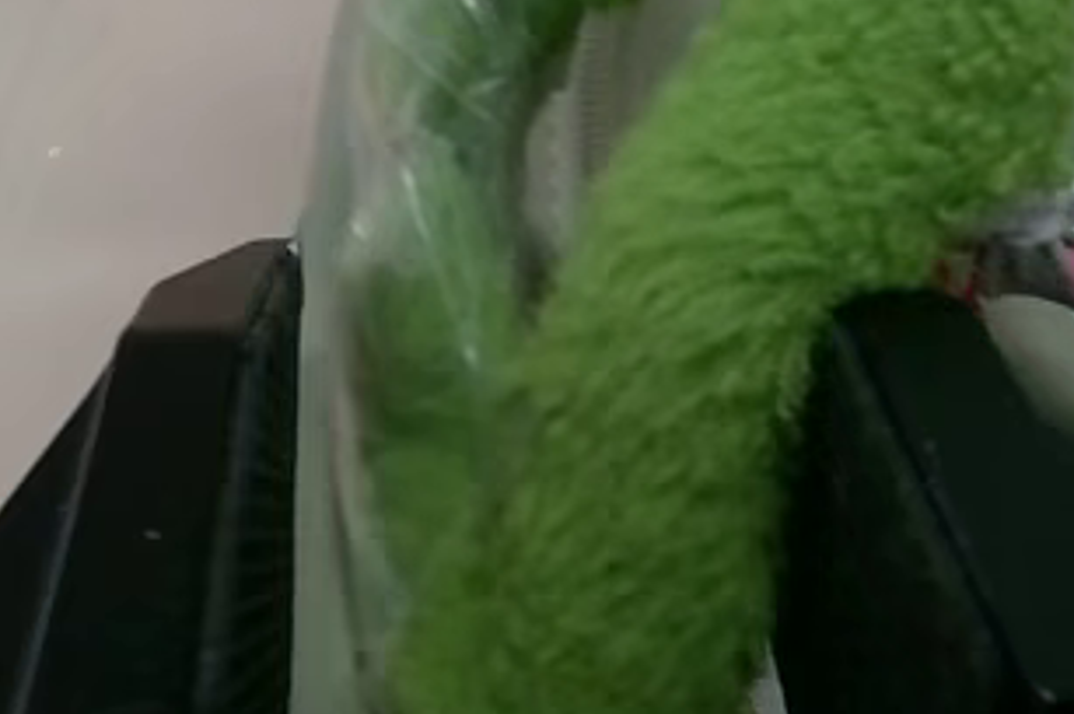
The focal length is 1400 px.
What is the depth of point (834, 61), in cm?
7.5
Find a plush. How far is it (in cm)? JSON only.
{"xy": [736, 166], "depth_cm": 7.5}
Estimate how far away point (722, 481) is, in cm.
7.4
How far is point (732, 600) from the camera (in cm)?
7.4
